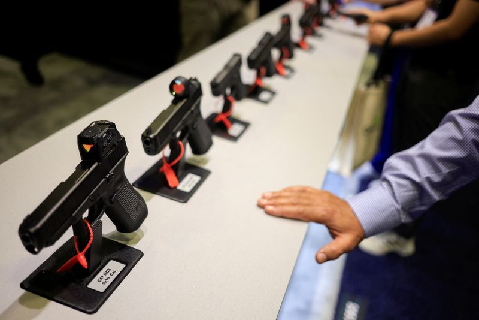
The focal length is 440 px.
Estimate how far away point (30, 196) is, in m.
0.650
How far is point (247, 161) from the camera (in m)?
0.795
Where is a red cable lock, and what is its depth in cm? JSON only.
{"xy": [79, 254], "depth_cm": 54.9}
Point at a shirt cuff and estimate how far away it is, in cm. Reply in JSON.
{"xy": [376, 210], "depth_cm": 67.9}
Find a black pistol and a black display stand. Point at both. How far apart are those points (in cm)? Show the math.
Black pistol: at (88, 192), depth ≈ 52.4 cm
Black display stand: at (79, 277), depth ≈ 56.3 cm
Gap across the image ≈ 11.2 cm
Depth gap = 56.3 − 52.4 = 3.9 cm
Distance = √(gap across the image² + depth gap²) = √(11.2² + 3.9²) = 11.9 cm
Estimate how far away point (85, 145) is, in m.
0.523
